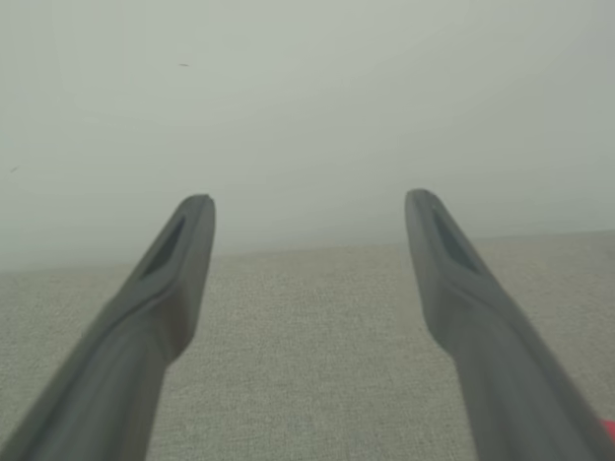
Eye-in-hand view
Query: Please verify whether the lens is less than 9 inches from the point at (420, 215).
Result: Yes
Query: How far does the camera sit from the point at (327, 389) (inches)?
Result: 12.3 inches
Query: Now determine: the point at (337, 293) or the point at (154, 32), which is farther from the camera?
Result: The point at (154, 32)
Query: Give me the depth of the point at (78, 207). Report lengths in inches.
Result: 24.2 inches
Query: From where this photo was taken, how far away is the point at (60, 213) (inches)?
Result: 24.2 inches
Query: How far are the point at (129, 158) and the point at (420, 215) from each other (inches)?
Result: 21.9 inches
